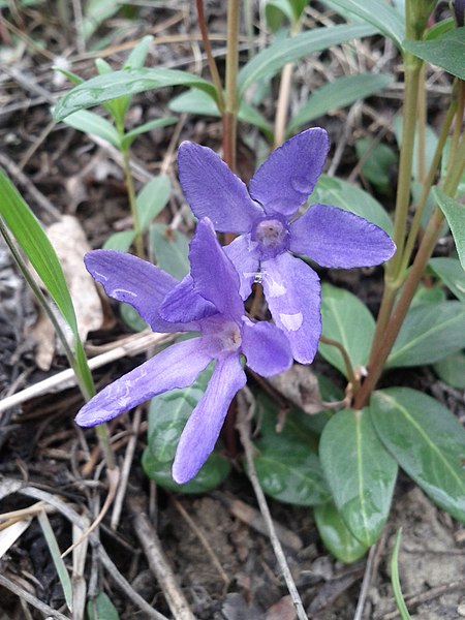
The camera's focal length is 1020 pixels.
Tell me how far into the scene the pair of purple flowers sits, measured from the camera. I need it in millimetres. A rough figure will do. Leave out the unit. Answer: 142
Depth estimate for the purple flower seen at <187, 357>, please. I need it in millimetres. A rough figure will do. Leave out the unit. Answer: 152
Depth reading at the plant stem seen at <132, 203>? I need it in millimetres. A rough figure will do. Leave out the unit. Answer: 208
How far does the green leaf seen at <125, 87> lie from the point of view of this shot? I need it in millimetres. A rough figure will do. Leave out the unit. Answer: 166
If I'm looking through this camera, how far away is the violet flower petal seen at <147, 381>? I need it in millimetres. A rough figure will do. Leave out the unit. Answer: 147
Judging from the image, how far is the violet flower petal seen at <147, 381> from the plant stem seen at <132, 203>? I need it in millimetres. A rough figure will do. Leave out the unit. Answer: 69
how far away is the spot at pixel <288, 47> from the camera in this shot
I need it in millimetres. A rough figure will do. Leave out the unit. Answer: 193
